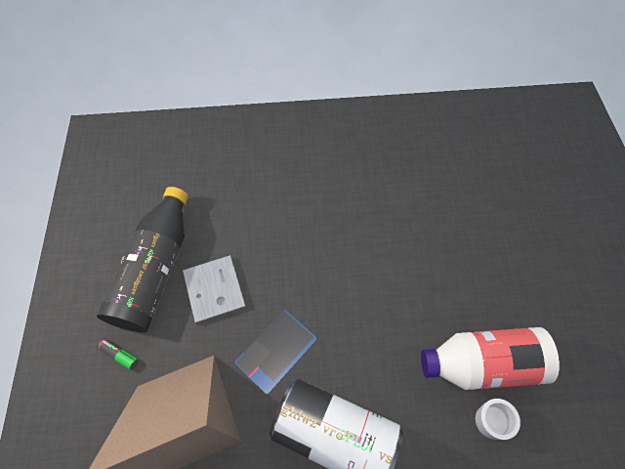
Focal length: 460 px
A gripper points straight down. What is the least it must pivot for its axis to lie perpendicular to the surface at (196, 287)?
0 deg
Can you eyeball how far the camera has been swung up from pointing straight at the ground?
28 deg
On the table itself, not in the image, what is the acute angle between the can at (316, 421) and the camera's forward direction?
65 deg
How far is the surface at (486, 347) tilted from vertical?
77 deg
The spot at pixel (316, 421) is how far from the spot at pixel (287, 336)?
12 cm
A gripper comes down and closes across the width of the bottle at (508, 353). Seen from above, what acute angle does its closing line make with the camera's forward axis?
4 deg
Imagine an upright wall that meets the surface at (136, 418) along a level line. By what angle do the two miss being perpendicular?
60 deg
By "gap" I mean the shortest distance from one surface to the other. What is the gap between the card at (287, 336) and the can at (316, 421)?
2 cm
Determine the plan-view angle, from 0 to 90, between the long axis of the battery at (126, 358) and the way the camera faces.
59 deg
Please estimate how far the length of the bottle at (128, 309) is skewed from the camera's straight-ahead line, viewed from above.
14 deg
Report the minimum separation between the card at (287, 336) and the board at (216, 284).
4 cm
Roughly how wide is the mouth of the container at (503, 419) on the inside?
3 cm
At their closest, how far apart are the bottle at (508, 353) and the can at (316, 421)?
6 cm
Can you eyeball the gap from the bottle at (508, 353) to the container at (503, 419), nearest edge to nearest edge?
1 cm
